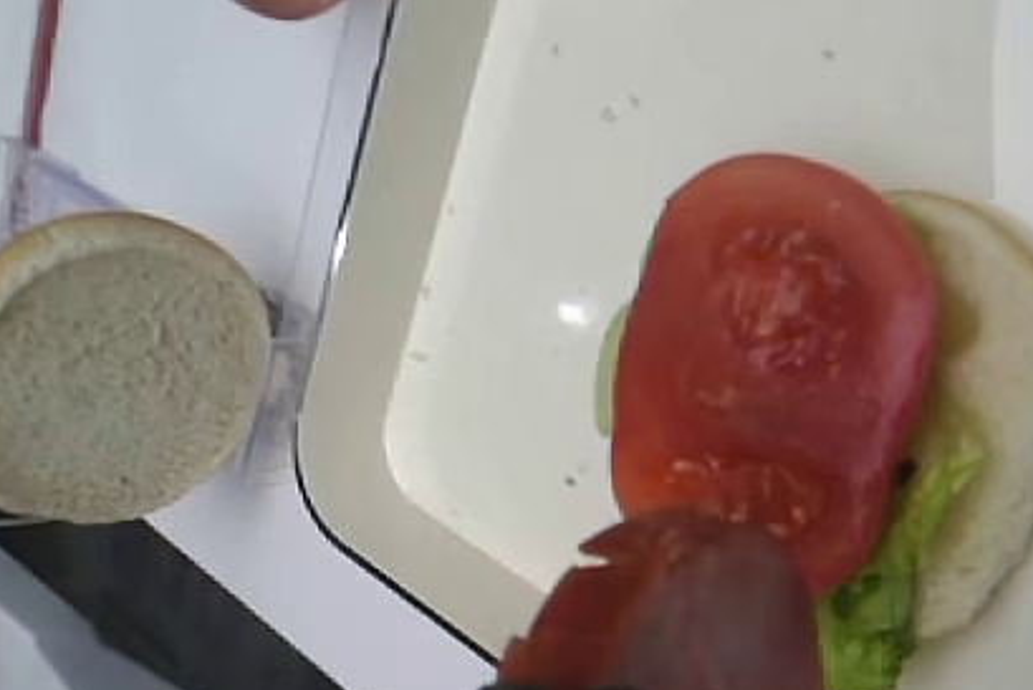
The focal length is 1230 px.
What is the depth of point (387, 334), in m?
0.328
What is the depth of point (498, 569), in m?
0.321
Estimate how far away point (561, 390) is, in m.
0.303
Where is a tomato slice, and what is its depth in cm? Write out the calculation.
Position in the image: (779, 342)
Edge pixels: (630, 320), (917, 411)
Apparent size = √((917 − 630)² + (411 − 320)²) = 301 px
Physical size ≈ 6.0 cm
Distance from the camera = focal length × physical size / apparent size = 1230 × 6.0 / 301 = 24.5 cm
